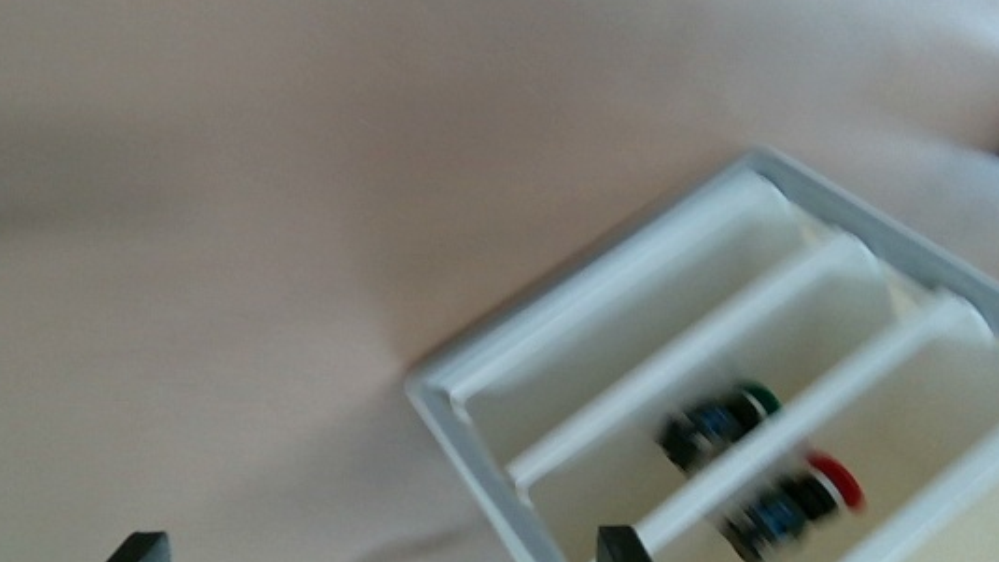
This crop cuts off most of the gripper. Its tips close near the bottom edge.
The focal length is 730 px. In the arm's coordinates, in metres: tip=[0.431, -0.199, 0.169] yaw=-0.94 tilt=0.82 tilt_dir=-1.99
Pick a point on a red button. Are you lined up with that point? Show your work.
Red button: at (802, 497)
Spot straight below the gripper: (178, 144)
Gap right in the picture ≈ 0.261 m
Gap up in the picture ≈ -0.238 m
Picture right, in the arm's axes = (cos(yaw), sin(yaw)) = (cos(-0.94), sin(-0.94)) = (0.590, -0.808)
Picture up, in the arm's axes = (-sin(yaw), cos(yaw)) = (0.808, 0.590)
Move = gap right * picture right + gap up * picture up = 0.261 * (0.590, -0.808) + (-0.238) * (0.808, 0.590) = (-0.038, -0.351) m
Target = tip + move = (0.431, -0.199) + (-0.038, -0.351) = (0.393, -0.550) m
Length of the move = sqrt((-0.038)^2 + (-0.351)^2) = 0.353 m
Lined up (within 0.02 m)? 0.353 >= 0.02, so no
